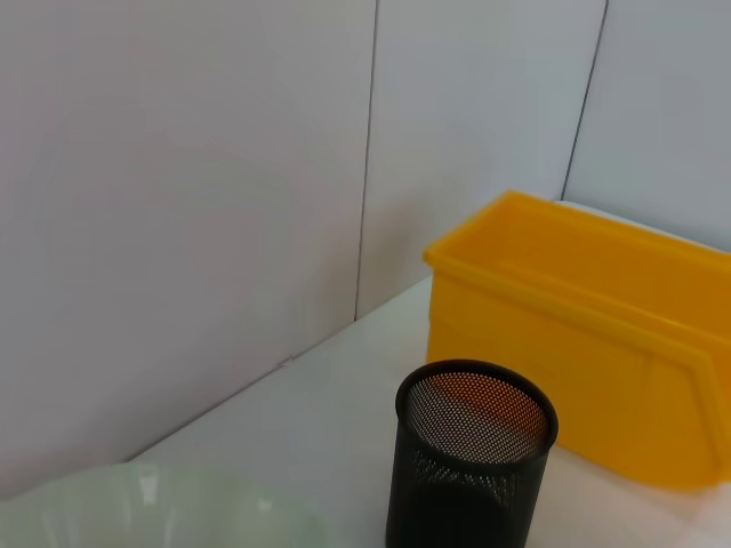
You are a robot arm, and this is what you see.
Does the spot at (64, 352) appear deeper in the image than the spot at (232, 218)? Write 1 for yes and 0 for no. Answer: 0
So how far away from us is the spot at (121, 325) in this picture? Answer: 40.5 cm
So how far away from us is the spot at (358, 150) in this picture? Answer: 51.8 cm
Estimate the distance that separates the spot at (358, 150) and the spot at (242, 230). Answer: 11.8 cm
